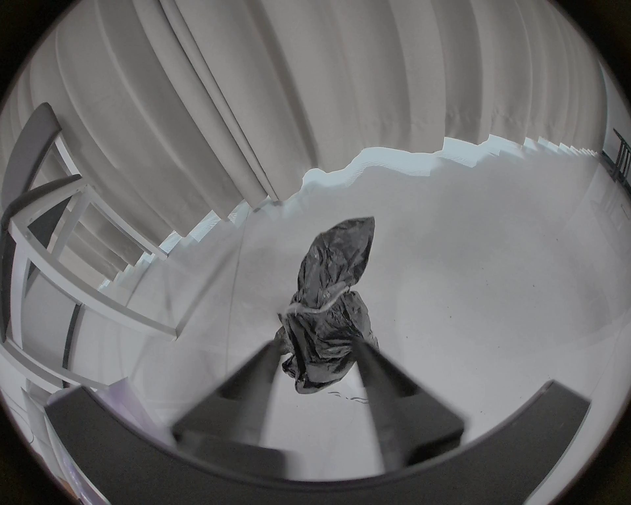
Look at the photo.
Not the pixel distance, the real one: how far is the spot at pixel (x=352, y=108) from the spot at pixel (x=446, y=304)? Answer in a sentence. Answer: The distance from the spot at pixel (x=352, y=108) to the spot at pixel (x=446, y=304) is 44.5 centimeters.
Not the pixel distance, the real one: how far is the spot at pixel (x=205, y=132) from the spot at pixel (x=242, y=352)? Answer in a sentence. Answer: The distance from the spot at pixel (x=205, y=132) to the spot at pixel (x=242, y=352) is 42.8 centimeters.
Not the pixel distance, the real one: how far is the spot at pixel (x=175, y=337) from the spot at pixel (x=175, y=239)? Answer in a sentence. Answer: The distance from the spot at pixel (x=175, y=337) to the spot at pixel (x=175, y=239) is 45.3 centimeters.
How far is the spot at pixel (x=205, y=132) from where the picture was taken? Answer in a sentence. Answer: Measured from the camera, the spot at pixel (x=205, y=132) is 26.9 centimeters away.
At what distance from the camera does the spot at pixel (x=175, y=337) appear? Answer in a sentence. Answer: Measured from the camera, the spot at pixel (x=175, y=337) is 29.1 centimeters away.
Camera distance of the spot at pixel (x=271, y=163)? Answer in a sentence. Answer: Measured from the camera, the spot at pixel (x=271, y=163) is 33.5 centimeters away.
